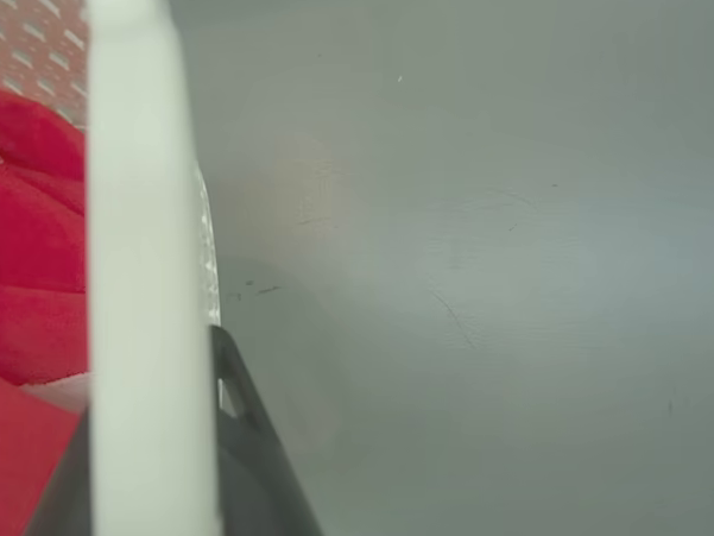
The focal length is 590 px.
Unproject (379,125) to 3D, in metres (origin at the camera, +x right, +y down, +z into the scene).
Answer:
(0.012, -0.092, 0.405)

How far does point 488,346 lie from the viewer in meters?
0.383

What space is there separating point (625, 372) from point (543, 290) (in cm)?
6.3

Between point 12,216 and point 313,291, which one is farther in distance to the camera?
point 313,291

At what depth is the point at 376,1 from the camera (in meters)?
0.412

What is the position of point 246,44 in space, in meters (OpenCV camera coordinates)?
(-0.069, -0.139, 0.372)

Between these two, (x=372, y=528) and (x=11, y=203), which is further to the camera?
(x=372, y=528)

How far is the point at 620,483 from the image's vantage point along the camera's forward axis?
334 mm

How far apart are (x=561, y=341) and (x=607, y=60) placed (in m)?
0.169

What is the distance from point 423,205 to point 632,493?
19.6 centimetres

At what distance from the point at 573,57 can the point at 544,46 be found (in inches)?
0.69

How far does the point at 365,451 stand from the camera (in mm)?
362

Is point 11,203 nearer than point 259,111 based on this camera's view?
Yes

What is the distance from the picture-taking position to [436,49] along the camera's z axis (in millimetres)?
407

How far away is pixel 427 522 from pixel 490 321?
12.6 cm

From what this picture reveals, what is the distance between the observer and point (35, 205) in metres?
0.143

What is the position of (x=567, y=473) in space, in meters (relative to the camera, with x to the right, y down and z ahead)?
(0.112, 0.113, 0.347)

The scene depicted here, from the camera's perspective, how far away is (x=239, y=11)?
39.0 cm

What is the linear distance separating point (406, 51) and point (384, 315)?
169 millimetres

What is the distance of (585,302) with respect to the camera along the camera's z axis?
386 millimetres

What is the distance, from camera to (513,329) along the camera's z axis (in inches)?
15.11
